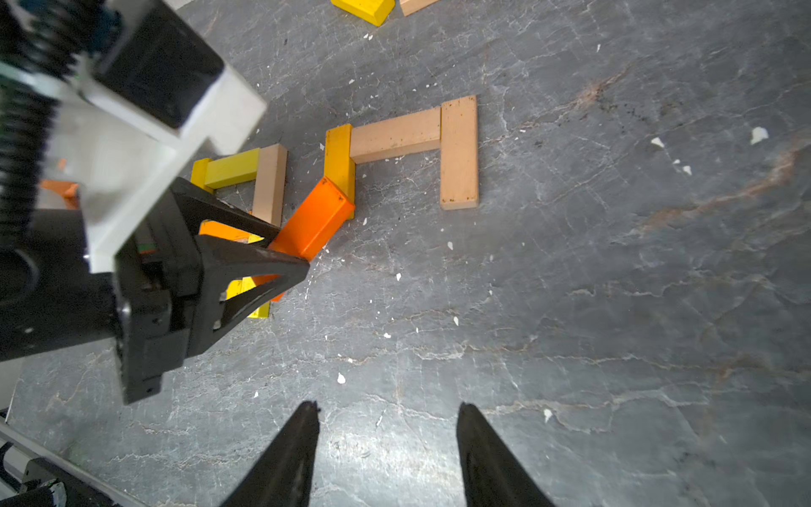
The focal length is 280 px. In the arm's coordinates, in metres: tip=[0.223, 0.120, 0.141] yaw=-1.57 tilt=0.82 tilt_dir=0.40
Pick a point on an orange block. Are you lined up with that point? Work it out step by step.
Orange block: at (325, 210)
Spot straight below the gripper: (460, 374)
Error right in the image ≈ -0.073 m
Error up in the image ≈ 0.103 m
Image right, in the arm's axes = (cos(yaw), sin(yaw)) = (cos(-1.57), sin(-1.57)) = (0.001, -1.000)
Image up, in the arm's axes = (-sin(yaw), cos(yaw)) = (1.000, 0.001)
Move = error right × image right + error up × image up = -0.073 × (0.001, -1.000) + 0.103 × (1.000, 0.001) = (0.103, 0.073) m
Target = tip + move = (0.223, 0.120) + (0.103, 0.073) = (0.326, 0.193) m
Length of the move = √(0.103² + 0.073²) = 0.126 m
Lined up (within 0.02 m)? 0.126 ≥ 0.02, so no
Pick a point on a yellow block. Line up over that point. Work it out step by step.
Yellow block: at (339, 166)
Spot straight below the gripper: (460, 374)
Error right in the image ≈ -0.105 m
Error up in the image ≈ 0.177 m
Image right, in the arm's axes = (cos(yaw), sin(yaw)) = (cos(-1.57), sin(-1.57)) = (0.001, -1.000)
Image up, in the arm's axes = (-sin(yaw), cos(yaw)) = (1.000, 0.001)
Move = error right × image right + error up × image up = -0.105 × (0.001, -1.000) + 0.177 × (1.000, 0.001) = (0.177, 0.105) m
Target = tip + move = (0.223, 0.120) + (0.177, 0.105) = (0.400, 0.225) m
Length of the move = √(0.177² + 0.105²) = 0.206 m
Lined up before the move (within 0.02 m)? 0.206 ≥ 0.02, so no
